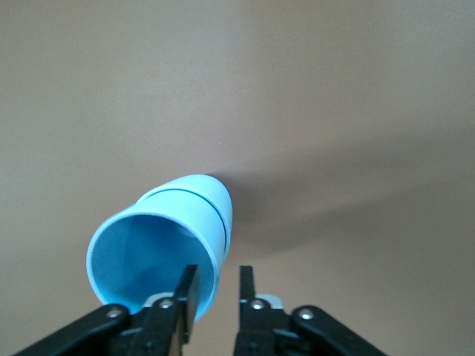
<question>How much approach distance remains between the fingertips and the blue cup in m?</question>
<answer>0.009 m</answer>
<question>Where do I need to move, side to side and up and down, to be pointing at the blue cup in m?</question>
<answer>left 0.018 m, up 0.038 m</answer>
